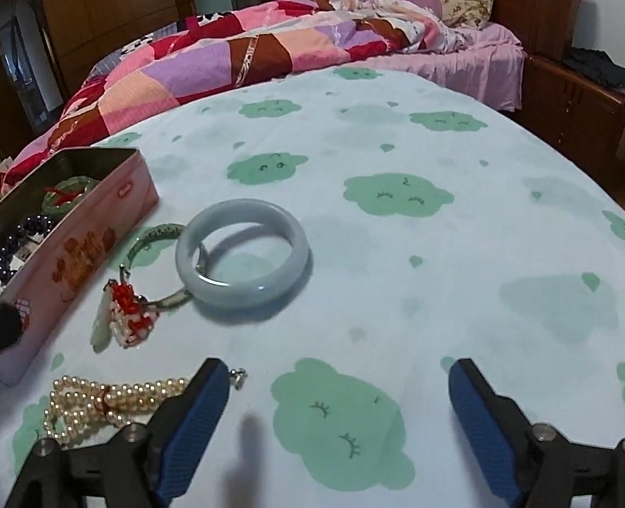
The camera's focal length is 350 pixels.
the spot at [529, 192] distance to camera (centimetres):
19
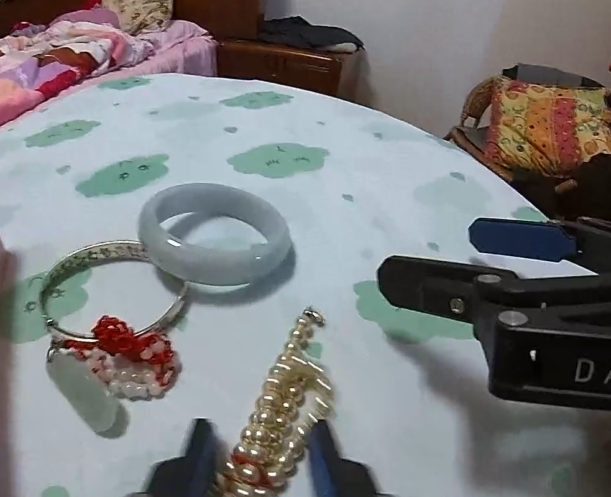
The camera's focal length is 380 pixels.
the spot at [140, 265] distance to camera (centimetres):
17
